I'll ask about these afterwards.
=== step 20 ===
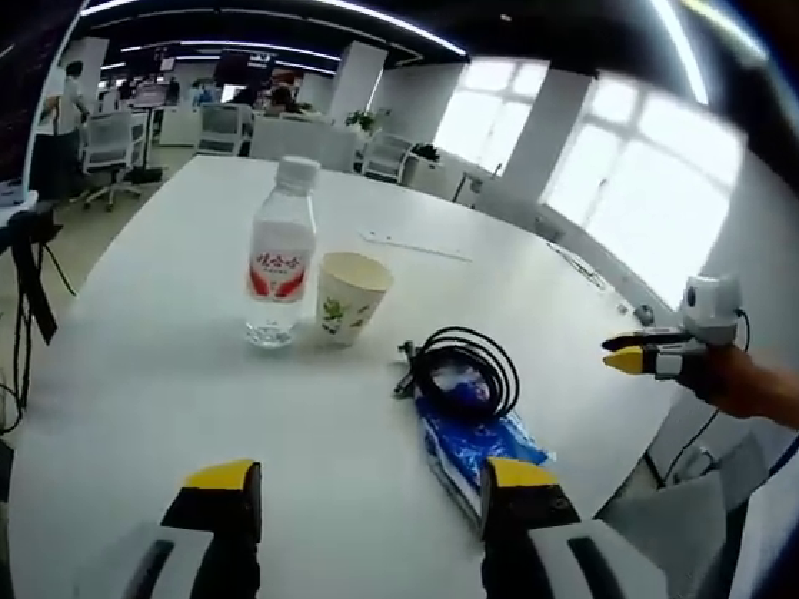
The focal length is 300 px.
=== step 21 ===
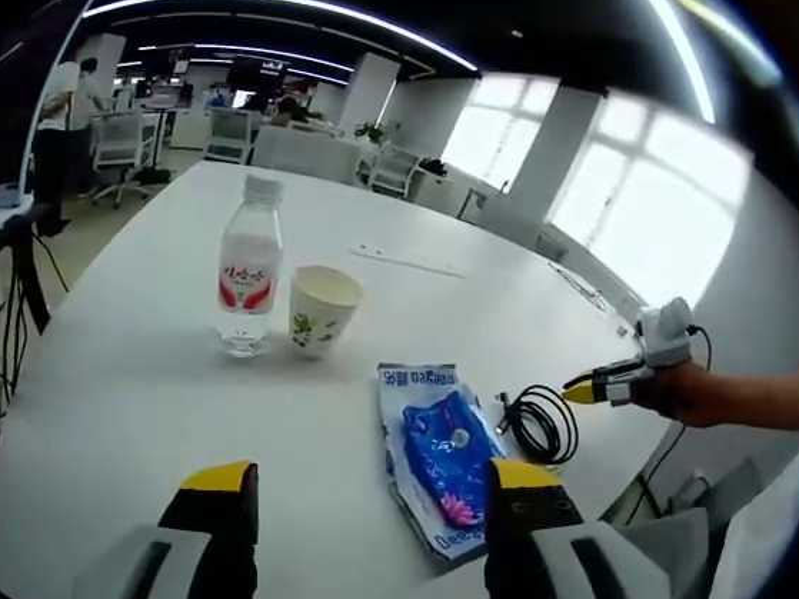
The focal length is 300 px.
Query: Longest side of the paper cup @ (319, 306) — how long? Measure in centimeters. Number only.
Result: 9.4
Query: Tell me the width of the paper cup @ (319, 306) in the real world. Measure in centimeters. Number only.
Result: 6.4
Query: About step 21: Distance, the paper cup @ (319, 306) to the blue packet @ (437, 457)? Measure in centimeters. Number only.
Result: 17.6
